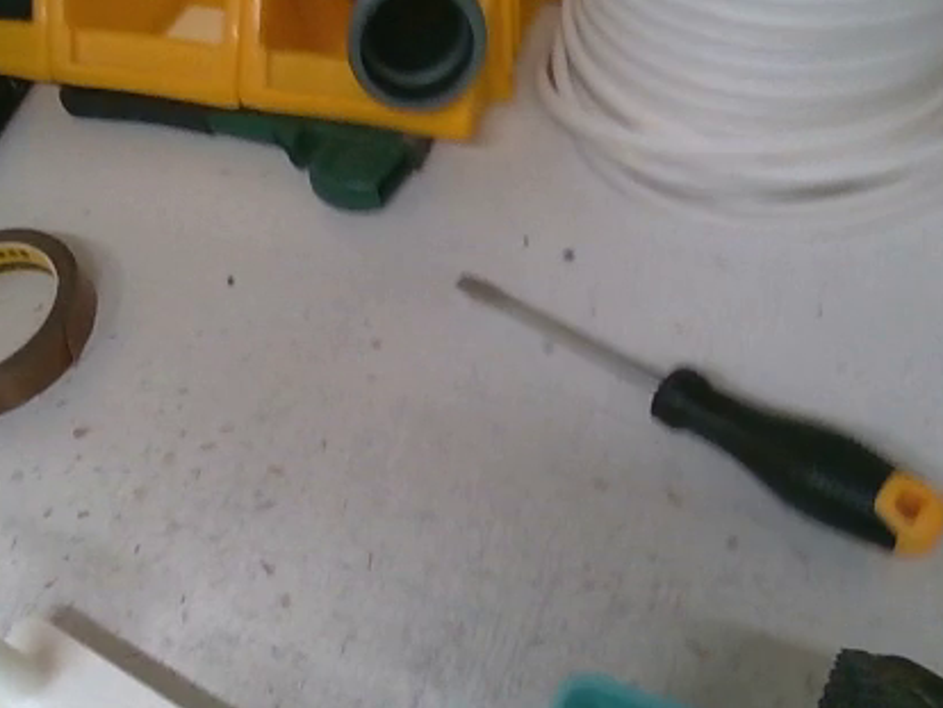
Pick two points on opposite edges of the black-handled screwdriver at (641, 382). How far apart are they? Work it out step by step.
True span ~ 19.2 cm
Edges: (463, 293), (941, 532)
Span in pixels = sqrt((941 - 463)**2 + (532 - 293)**2) = 534 px
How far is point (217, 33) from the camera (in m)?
0.51
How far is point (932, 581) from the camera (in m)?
0.28
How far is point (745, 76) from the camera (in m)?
0.33
